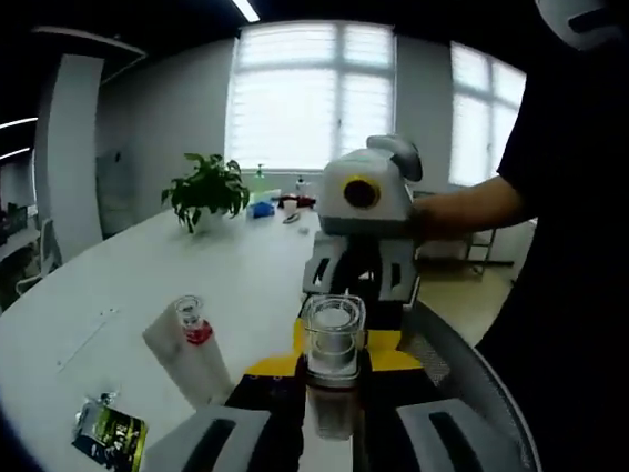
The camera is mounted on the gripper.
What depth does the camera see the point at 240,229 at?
Around 103.7 cm.
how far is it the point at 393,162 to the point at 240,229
Around 96.2 cm.
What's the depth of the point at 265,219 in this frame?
Around 119.8 cm.
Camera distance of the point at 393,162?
Around 16.1 cm.
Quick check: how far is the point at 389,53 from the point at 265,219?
Around 223.7 cm.
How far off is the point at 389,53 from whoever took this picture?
Around 186.1 cm.
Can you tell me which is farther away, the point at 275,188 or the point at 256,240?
The point at 275,188.
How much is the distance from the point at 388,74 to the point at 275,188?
Around 172.2 cm.
